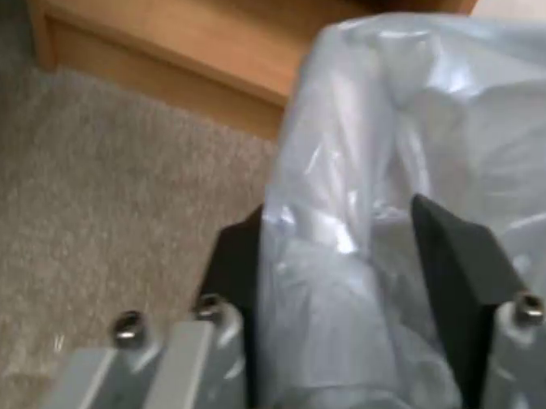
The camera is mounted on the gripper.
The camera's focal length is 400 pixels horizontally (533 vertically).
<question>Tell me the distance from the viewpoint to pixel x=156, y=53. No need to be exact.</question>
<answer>42 centimetres</answer>
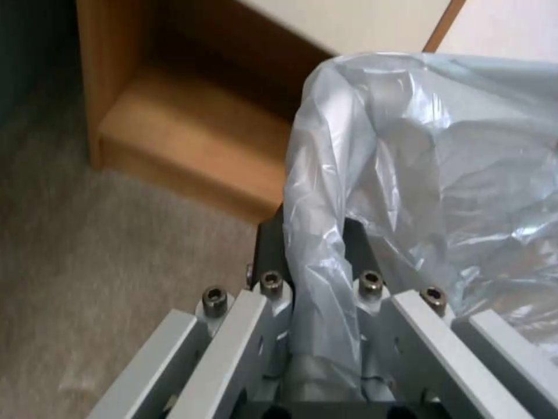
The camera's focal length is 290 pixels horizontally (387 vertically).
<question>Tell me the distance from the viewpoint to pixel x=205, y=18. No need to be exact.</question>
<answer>59 centimetres</answer>
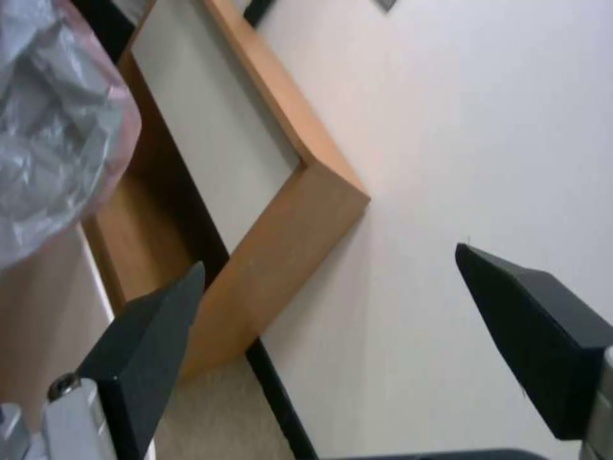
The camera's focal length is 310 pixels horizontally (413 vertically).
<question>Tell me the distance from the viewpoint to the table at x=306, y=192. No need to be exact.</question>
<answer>44 centimetres</answer>
